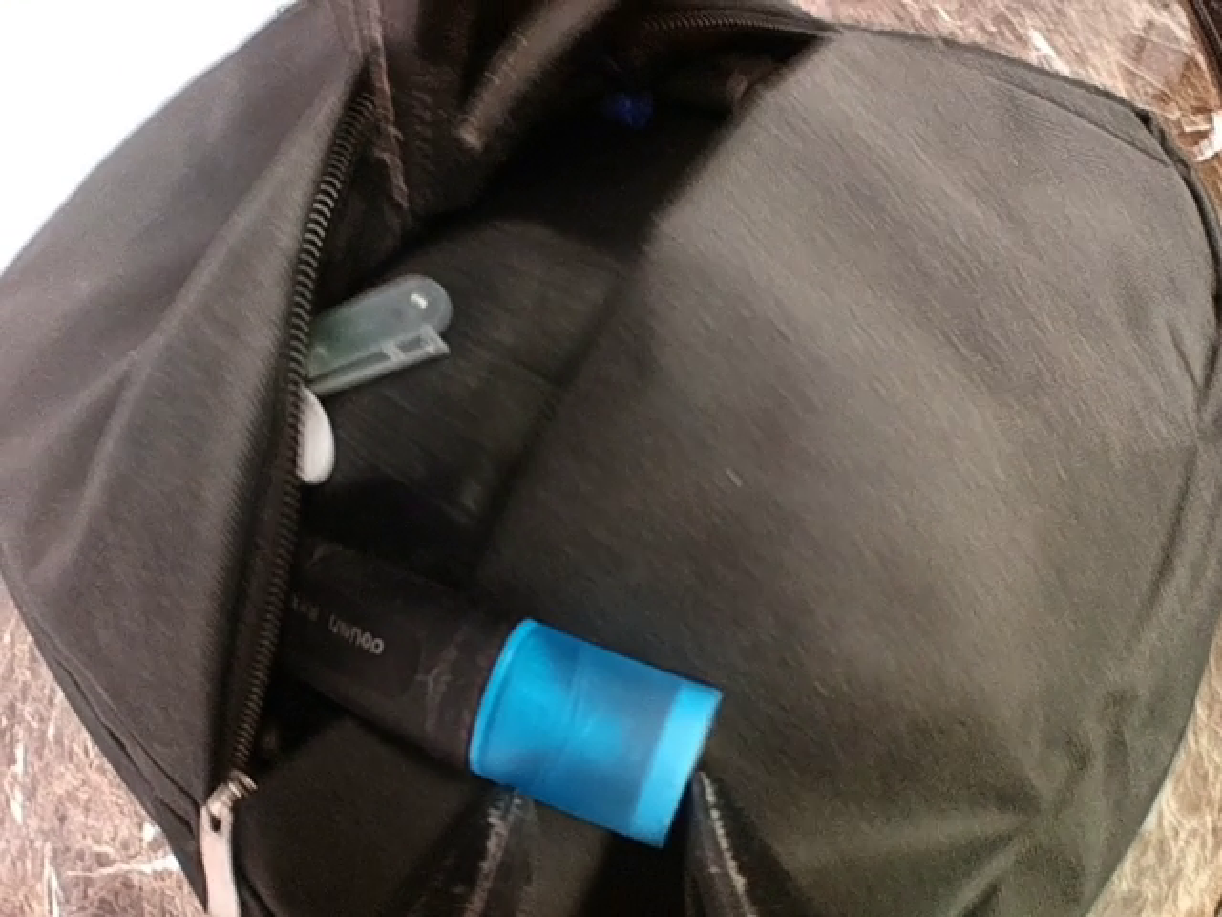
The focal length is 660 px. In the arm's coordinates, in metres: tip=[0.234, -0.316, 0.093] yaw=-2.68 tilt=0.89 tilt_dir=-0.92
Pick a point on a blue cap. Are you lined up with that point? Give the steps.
Blue cap: pixel (594, 730)
Where the gripper would land, going straight down: (610, 808)
Gap right in the image ≈ 0.005 m, ignoring height (the point only appears left of the landing spot because of the viewpoint)
Gap up in the image ≈ 0.012 m
Image right, in the arm's axes = (cos(yaw), sin(yaw)) = (cos(-2.68), sin(-2.68)) = (-0.895, -0.445)
Image up, in the arm's axes = (-sin(yaw), cos(yaw)) = (0.445, -0.895)
Move = gap right · image right + gap up · image up = 0.005 · (-0.895, -0.445) + 0.012 · (0.445, -0.895) = (0.001, -0.013) m
Target = tip + move = (0.234, -0.316) + (0.001, -0.013) = (0.235, -0.329) m
Distance to move = √(0.001² + (-0.013)²) = 0.013 m
Lined up (within 0.02 m)? 0.013 < 0.02, so yes
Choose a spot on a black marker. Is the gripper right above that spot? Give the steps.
Black marker: pixel (392, 652)
Where the gripper would land, going straight down: (610, 808)
Gap right in the image ≈ -0.026 m
Gap up in the image ≈ 0.023 m
Image right, in the arm's axes = (cos(yaw), sin(yaw)) = (cos(-2.68), sin(-2.68)) = (-0.895, -0.445)
Image up, in the arm's axes = (-sin(yaw), cos(yaw)) = (0.445, -0.895)
Move = gap right · image right + gap up · image up = -0.026 · (-0.895, -0.445) + 0.023 · (0.445, -0.895) = (0.034, -0.009) m
Target = tip + move = (0.234, -0.316) + (0.034, -0.009) = (0.268, -0.325) m
Distance to move = √(0.034² + (-0.009)²) = 0.035 m
Lined up (within 0.02 m)? 0.035 ≥ 0.02, so no
